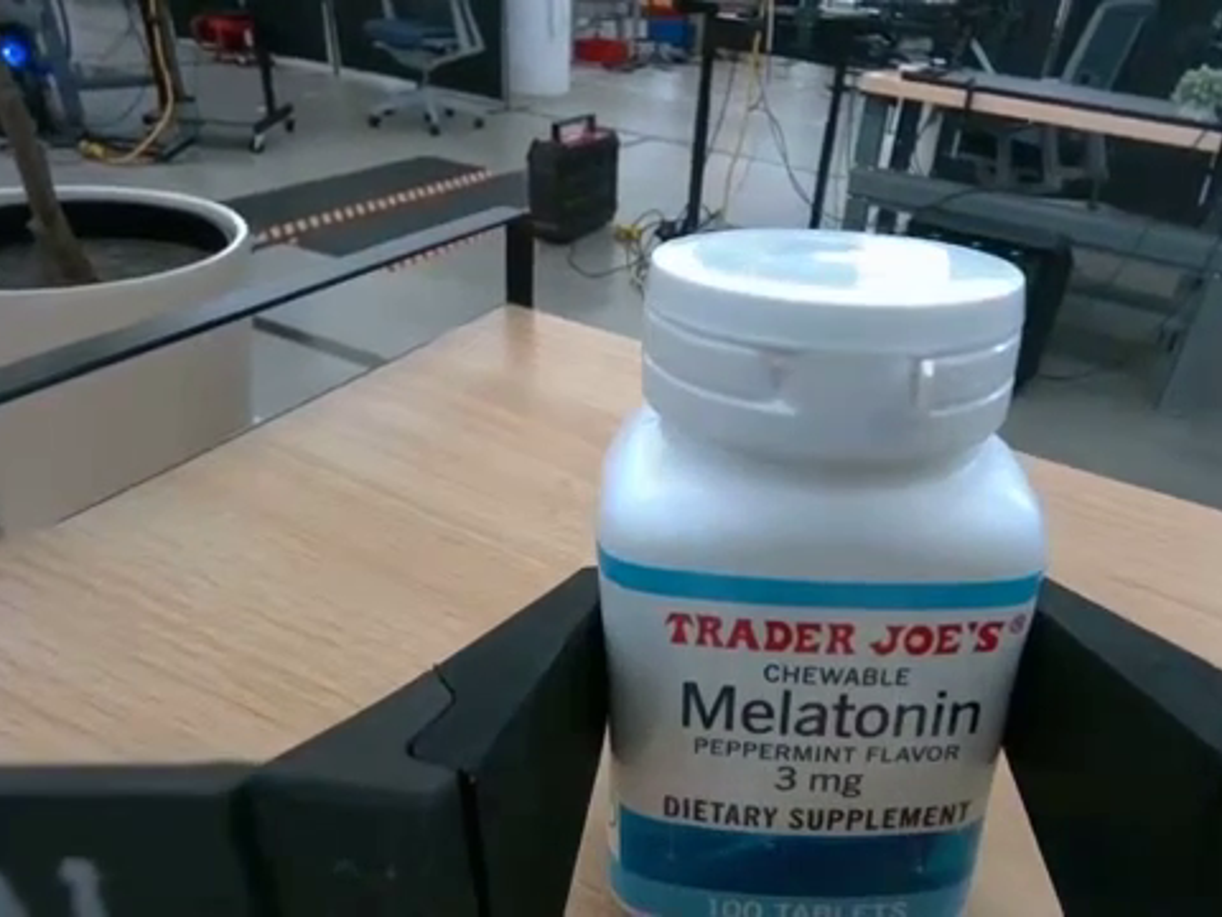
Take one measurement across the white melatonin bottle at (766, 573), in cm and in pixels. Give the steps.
Actual size ≈ 4.8 cm
Edges: (599, 573), (1045, 573)
Size in pixels = 1045 - 599 = 446 px
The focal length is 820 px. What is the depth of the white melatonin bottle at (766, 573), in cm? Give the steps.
Distance from the camera = focal length * actual size / size in pixels = 820 * 4.8 / 446 = 8.8 cm
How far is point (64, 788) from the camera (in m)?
0.034
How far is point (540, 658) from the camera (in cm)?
7.8
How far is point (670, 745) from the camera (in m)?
0.090
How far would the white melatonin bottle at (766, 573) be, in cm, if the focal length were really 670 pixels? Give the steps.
Distance from the camera = focal length * actual size / size in pixels = 670 * 4.8 / 446 = 7.2 cm
